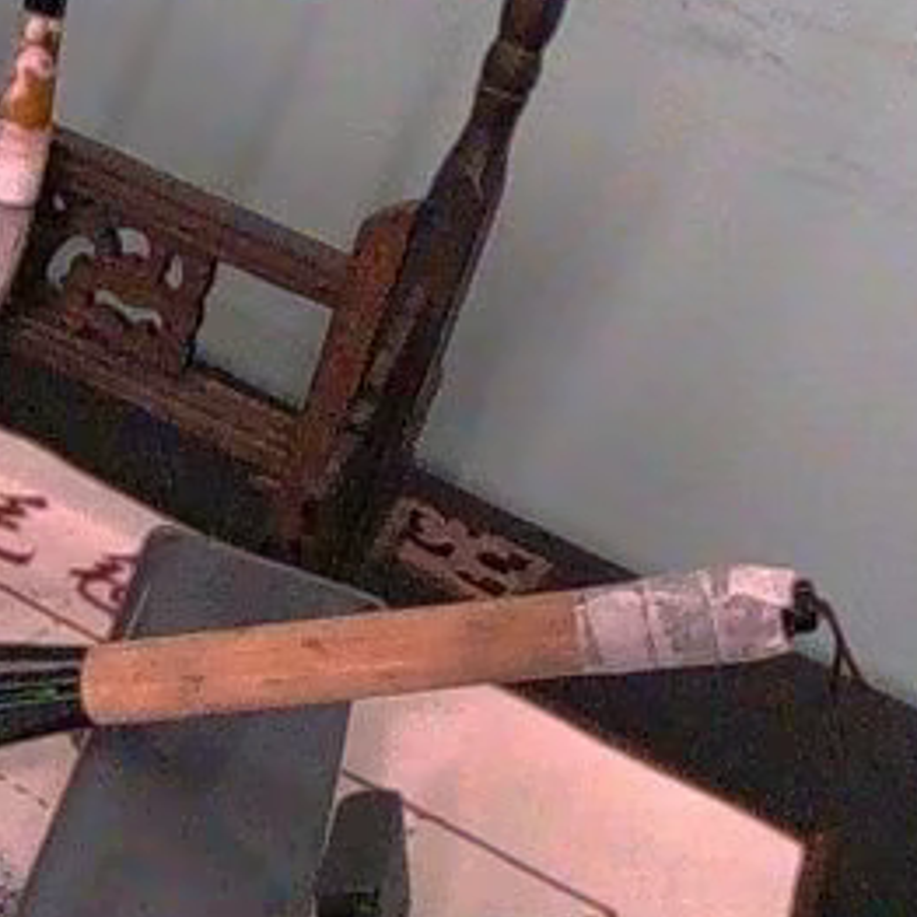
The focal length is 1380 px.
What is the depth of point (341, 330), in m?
0.317
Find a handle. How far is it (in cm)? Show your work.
Position in the image: (733, 614)
Edge pixels: (87, 679), (794, 609)
Apparent size = sqrt((794 - 87)^2 + (679 - 609)^2) = 710 px
Physical size: about 11.2 cm
Distance = focal length * physical size / apparent size = 1380 * 11.2 / 710 = 21.8 cm
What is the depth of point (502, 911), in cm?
30.7
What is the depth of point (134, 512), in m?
0.380
